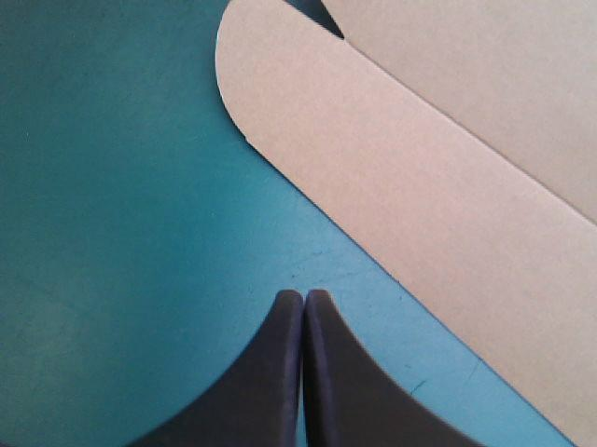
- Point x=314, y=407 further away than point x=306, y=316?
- no
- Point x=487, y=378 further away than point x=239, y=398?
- yes
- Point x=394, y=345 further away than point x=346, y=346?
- yes
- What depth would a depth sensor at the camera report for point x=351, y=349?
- about 8.9 cm
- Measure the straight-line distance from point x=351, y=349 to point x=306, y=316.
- about 1.7 cm
